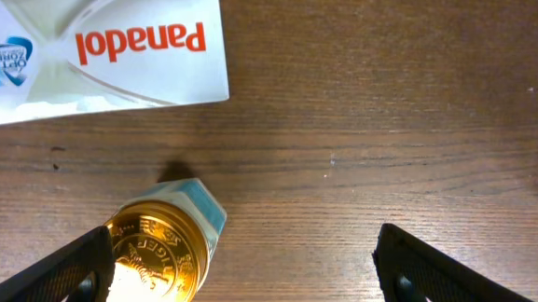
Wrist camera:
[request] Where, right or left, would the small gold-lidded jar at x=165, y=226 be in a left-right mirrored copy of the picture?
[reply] Right.
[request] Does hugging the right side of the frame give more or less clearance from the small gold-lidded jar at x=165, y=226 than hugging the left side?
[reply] More.
